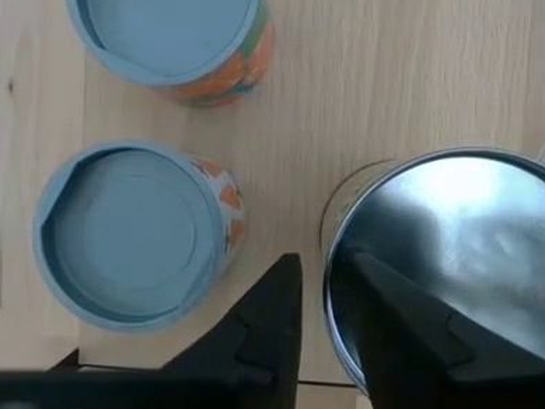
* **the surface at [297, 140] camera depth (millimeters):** 199
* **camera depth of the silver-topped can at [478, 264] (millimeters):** 115
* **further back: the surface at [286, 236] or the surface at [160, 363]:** surface at [160, 363]
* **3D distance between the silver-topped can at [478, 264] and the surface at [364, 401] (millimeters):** 163
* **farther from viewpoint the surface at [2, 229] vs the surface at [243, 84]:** surface at [2, 229]
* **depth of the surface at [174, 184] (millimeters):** 150
